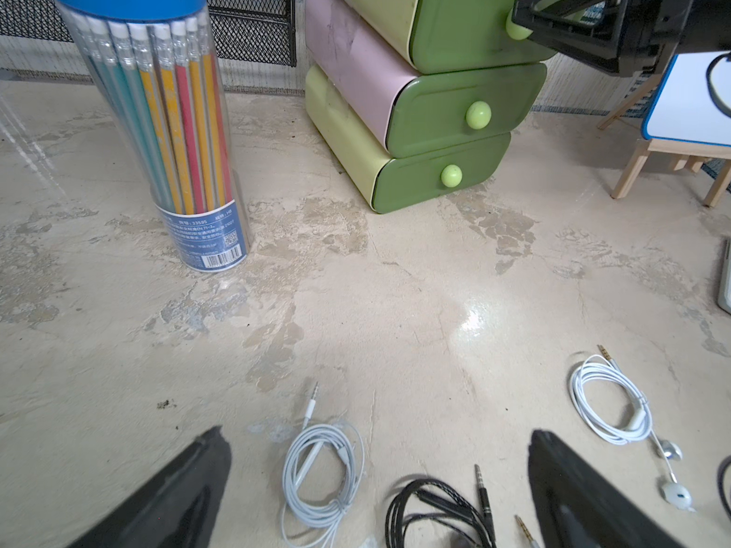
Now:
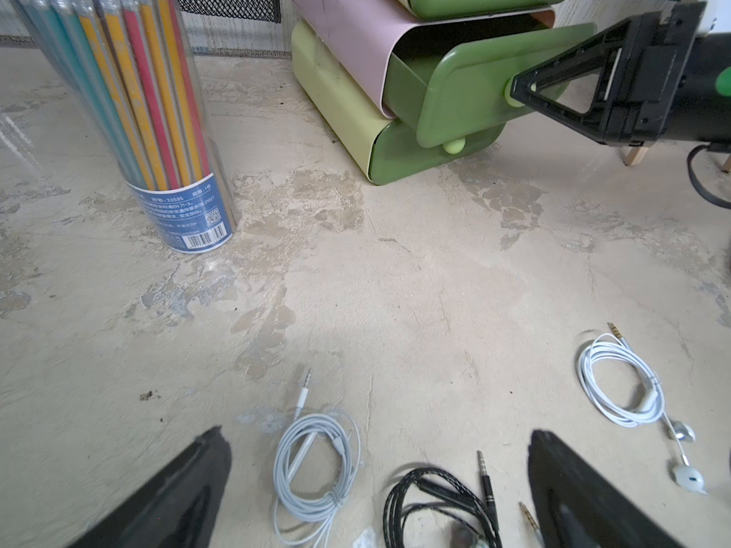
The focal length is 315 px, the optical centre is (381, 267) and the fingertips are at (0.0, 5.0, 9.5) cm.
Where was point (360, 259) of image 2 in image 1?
[364, 281]
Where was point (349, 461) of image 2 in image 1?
[353, 471]
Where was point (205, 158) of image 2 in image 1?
[228, 186]
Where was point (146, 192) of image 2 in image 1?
[175, 215]
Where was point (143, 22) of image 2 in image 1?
[190, 74]
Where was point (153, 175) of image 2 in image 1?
[183, 200]
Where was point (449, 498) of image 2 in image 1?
[448, 508]
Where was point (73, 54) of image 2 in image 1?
[130, 99]
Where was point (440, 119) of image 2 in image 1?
[438, 152]
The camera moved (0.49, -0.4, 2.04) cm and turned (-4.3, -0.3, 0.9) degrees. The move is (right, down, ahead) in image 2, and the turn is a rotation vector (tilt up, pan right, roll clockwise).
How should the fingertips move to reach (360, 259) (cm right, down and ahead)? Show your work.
Match in image 1: (364, 281)
Lens distortion: small
Corrected for the turn = (364, 281) rotated by (4.3, 0.3, -0.9) degrees = (366, 258)
Disparity in x = 366 − 360 = 6 px, too small to triangulate
Estimated depth ≈ 29.4 cm
Right of the camera = (x − centre x) × depth ÷ focal length = (360 − 381) × 29.4 ÷ 315 = -2.0 cm
Down from the camera = (y − centre y) × depth ÷ focal length = (259 − 267) × 29.4 ÷ 315 = -0.7 cm
Offset = (right, down, depth) − fingertips = (-2.0, -0.7, 29.4) − (0.0, 5.0, 9.5) = (-2.0, -5.7, 19.9) cm
Between the fingers? no
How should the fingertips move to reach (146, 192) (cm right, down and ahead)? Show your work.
Match in image 1: (175, 215)
Lens distortion: small
Corrected for the turn = (175, 215) rotated by (4.3, 0.3, -0.9) degrees = (173, 194)
Disparity in x = 173 − 146 = 27 px
Pixels from centre = 173 − 381 = -208 px
Depth = (focal length × move right − pixels from centre × move ahead) ÷ disparity = (315 × 0.49 − (-208) × 2.04) ÷ 27 = (154.35 − (-424.32)) ÷ 27 = 578.67 ÷ 27 = 21.4 cm
Right of the camera ≈ -16.0 cm
Down from the camera ≈ -4.8 cm
Offset = (right, down, depth) − fingertips = (-16.0, -4.8, 21.4) − (0.0, 5.0, 9.5) = (-16.0, -9.8, 11.9) cm
Between the fingers? no
